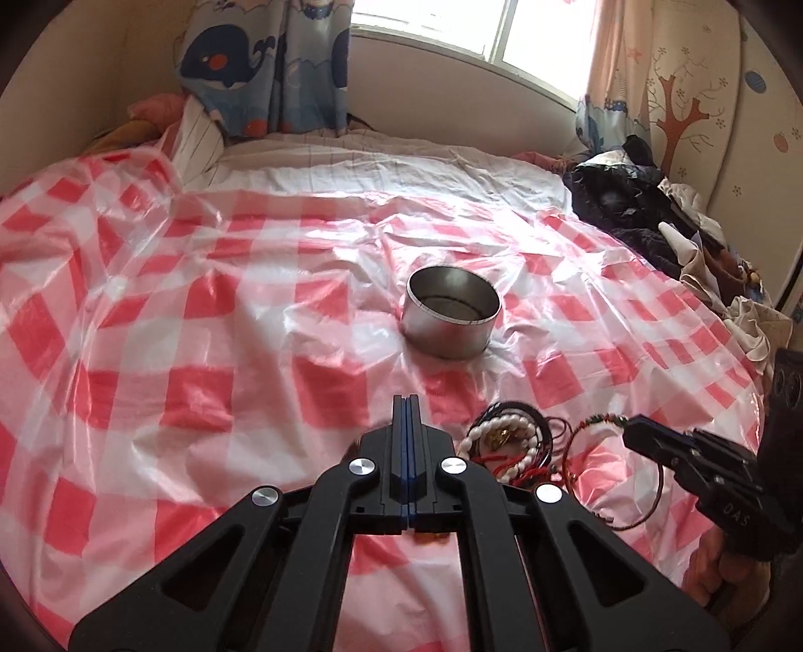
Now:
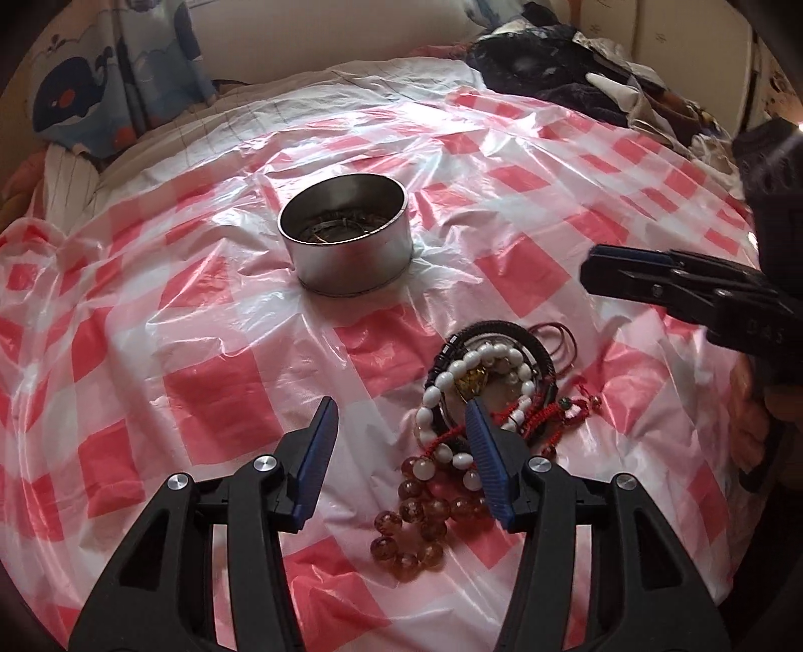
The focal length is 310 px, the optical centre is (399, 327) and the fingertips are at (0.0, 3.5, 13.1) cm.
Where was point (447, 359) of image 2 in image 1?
[490, 415]
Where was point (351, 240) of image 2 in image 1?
[456, 323]
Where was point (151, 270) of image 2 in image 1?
[278, 266]
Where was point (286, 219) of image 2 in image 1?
[413, 286]
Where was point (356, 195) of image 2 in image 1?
[464, 287]
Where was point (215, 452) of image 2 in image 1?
[317, 419]
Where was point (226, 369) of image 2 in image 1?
[344, 371]
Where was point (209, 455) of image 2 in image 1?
[313, 420]
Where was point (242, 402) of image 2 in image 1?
[348, 395]
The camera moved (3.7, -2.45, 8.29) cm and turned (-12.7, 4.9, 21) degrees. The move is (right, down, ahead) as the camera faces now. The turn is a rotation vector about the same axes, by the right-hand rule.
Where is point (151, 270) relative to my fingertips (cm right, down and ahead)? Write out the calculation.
Match in image 1: (278, 266)
Lens distortion: too large to triangulate
Depth ≈ 20.8 cm
Right of the camera ≈ -22.1 cm
Down from the camera ≈ -5.1 cm
Offset = (right, down, depth) − fingertips = (-22.1, -5.1, 20.8) − (0.0, 3.5, 13.1) = (-22.1, -8.6, 7.7) cm
Between the fingers? no
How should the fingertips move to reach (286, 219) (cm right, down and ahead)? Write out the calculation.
Match in image 1: (413, 286)
Lens distortion: too large to triangulate
Depth ≈ 21.8 cm
Right of the camera ≈ -8.7 cm
Down from the camera ≈ -8.3 cm
Offset = (right, down, depth) − fingertips = (-8.7, -8.3, 21.8) − (0.0, 3.5, 13.1) = (-8.7, -11.8, 8.7) cm
Between the fingers? no
